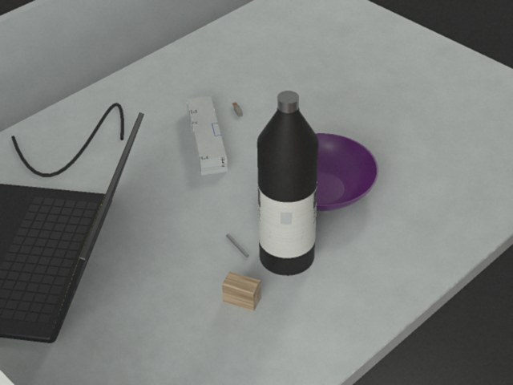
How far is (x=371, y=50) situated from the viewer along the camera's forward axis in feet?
6.292

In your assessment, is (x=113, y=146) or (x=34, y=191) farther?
(x=113, y=146)

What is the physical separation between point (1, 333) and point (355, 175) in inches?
25.23

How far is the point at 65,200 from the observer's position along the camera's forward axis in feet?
5.165

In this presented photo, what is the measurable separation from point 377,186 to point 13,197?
62.2 cm

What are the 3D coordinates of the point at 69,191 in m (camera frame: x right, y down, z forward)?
(-0.319, -0.002, 1.592)

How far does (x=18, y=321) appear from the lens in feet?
4.529

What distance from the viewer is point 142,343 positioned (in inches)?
53.57

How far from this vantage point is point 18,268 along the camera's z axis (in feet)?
4.786

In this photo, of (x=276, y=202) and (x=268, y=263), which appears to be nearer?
(x=276, y=202)

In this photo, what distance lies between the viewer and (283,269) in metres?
1.447

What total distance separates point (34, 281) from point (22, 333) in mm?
102

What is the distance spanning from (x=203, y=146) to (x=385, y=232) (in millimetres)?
355

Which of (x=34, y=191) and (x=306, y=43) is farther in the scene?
(x=306, y=43)

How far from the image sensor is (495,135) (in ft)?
5.595

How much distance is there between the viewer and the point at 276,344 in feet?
4.447

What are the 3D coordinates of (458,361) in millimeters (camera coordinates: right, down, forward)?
(508, 426, 2356)

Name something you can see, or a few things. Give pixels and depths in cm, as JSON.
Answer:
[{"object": "block", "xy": [241, 291], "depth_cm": 138.1}]
